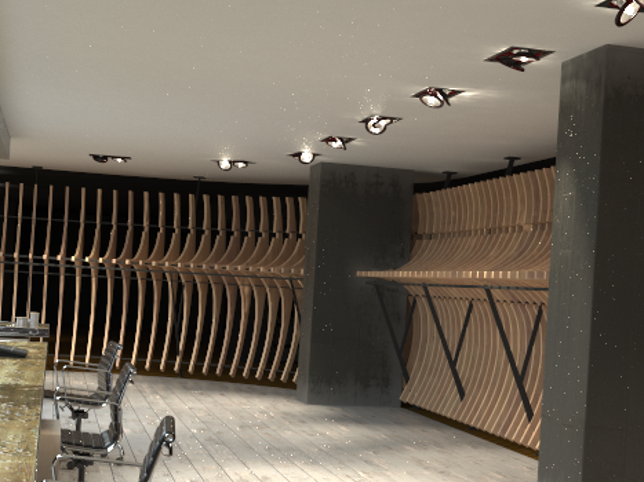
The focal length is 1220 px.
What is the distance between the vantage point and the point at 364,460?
9.56 m

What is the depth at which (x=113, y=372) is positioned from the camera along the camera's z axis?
679 inches

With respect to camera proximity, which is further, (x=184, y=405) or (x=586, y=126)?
(x=184, y=405)

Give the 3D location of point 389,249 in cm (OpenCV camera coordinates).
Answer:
(79, 11, 1418)

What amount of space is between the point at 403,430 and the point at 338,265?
2810 millimetres

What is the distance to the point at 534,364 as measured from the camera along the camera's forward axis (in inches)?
425

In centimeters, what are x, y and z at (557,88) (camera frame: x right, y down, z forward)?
(159, -103, 820)

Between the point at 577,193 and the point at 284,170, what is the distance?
8.67 m

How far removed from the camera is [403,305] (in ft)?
46.6

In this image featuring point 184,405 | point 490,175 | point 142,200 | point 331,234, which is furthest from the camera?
point 142,200

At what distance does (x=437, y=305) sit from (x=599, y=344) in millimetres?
6854

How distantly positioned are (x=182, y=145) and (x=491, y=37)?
6.99 metres

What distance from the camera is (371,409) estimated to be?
13685mm

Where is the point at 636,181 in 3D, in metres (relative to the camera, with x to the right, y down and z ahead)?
(1.75, -0.33, 6.70)

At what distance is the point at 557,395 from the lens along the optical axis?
699cm

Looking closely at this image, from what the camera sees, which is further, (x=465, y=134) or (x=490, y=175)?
(x=490, y=175)

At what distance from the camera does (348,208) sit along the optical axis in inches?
555

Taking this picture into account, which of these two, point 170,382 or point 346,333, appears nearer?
point 346,333

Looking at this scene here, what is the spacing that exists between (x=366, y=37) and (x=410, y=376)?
7601mm

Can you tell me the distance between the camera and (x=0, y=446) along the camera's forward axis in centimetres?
413

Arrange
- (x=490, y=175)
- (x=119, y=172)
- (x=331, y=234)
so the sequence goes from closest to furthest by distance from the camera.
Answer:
(x=331, y=234)
(x=490, y=175)
(x=119, y=172)

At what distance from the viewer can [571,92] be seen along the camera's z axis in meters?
7.11

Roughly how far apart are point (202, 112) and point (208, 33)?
339 centimetres
